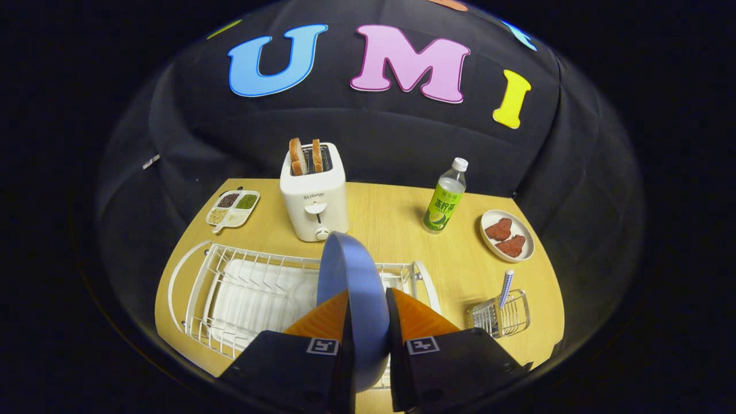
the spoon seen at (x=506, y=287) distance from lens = 8 in
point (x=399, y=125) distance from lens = 20 in
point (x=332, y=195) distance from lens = 13 in
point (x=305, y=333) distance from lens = 3 in
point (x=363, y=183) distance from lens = 24 in
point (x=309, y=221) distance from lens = 14 in
